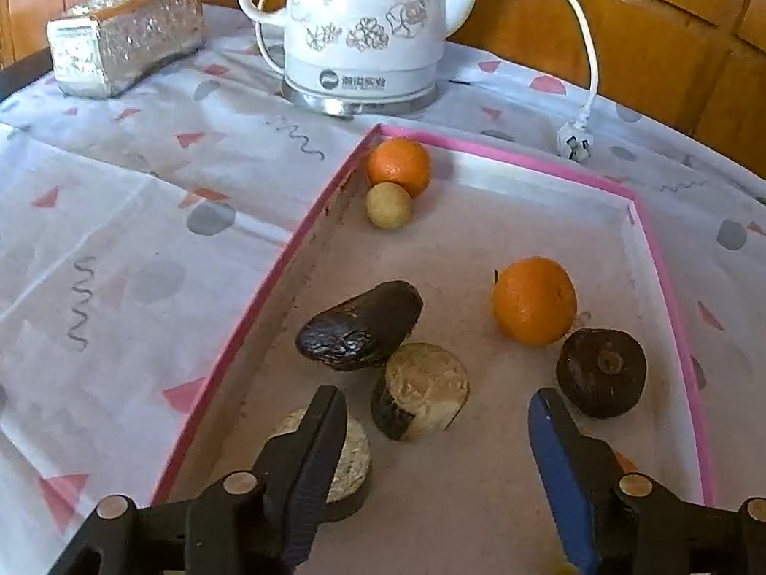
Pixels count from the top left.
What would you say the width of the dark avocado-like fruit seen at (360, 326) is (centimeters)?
3 cm
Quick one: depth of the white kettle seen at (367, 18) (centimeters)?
30 cm
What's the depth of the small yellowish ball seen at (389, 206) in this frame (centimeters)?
24 cm
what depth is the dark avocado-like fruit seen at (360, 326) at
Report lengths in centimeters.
15 cm
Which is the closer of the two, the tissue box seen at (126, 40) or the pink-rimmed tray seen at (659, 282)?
the pink-rimmed tray
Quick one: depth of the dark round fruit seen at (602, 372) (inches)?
7 in
